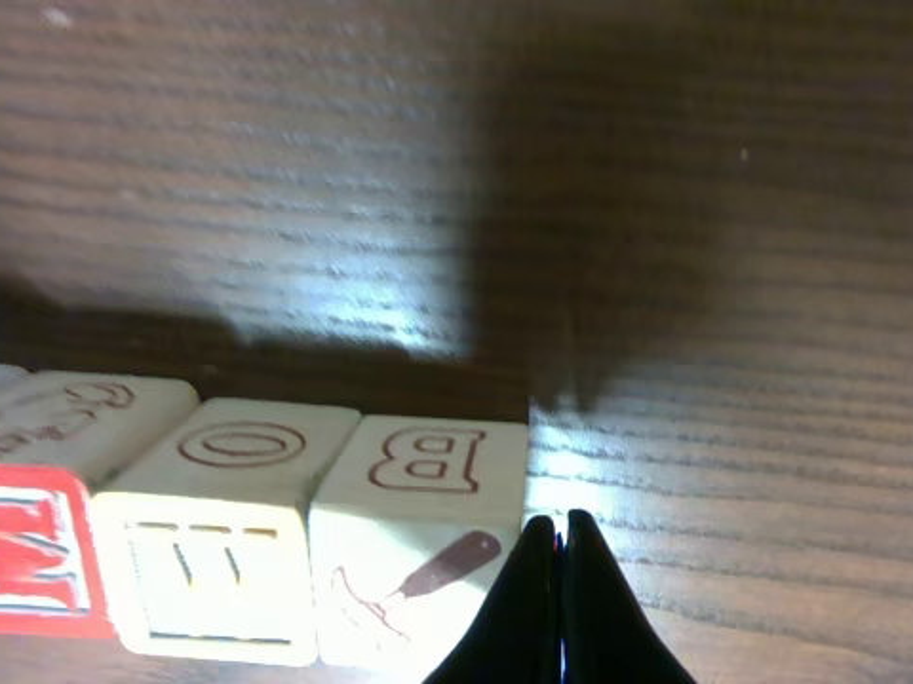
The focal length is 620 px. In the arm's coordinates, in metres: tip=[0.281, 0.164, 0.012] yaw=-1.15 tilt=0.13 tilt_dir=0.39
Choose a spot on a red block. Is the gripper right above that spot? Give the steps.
Red block: at (23, 582)
Going straight down, the gripper lands at: (547, 484)
Offset right in the picture ≈ -0.076 m
Offset up in the picture ≈ 0.001 m
Picture right, in the arm's axes = (cos(yaw), sin(yaw)) = (cos(-1.15), sin(-1.15)) = (0.408, -0.913)
Picture up, in the arm's axes = (-sin(yaw), cos(yaw)) = (0.913, 0.408)
Move = offset right × picture right + offset up × picture up = -0.076 × (0.408, -0.913) + 0.001 × (0.913, 0.408) = (-0.030, 0.070) m
Target = tip + move = (0.281, 0.164) + (-0.030, 0.070) = (0.251, 0.234) m
Length of the move = √((-0.030)² + 0.070²) = 0.076 m
Lined up (within 0.02 m)? 0.076 ≥ 0.02, so no
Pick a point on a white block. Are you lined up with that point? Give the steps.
White block: at (200, 512)
Going straight down, the gripper lands at: (547, 484)
Offset right in the picture ≈ -0.048 m
Offset up in the picture ≈ 0.014 m (measured in the arm's xy plane; from this camera angle, the point appears below the landing spot)
Picture right, in the arm's axes = (cos(yaw), sin(yaw)) = (cos(-1.15), sin(-1.15)) = (0.408, -0.913)
Picture up, in the arm's axes = (-sin(yaw), cos(yaw)) = (0.913, 0.408)
Move = offset right × picture right + offset up × picture up = -0.048 × (0.408, -0.913) + 0.014 × (0.913, 0.408) = (-0.007, 0.050) m
Target = tip + move = (0.281, 0.164) + (-0.007, 0.050) = (0.274, 0.214) m
Length of the move = √((-0.007)² + 0.050²) = 0.050 m
Lined up (within 0.02 m)? 0.050 ≥ 0.02, so no
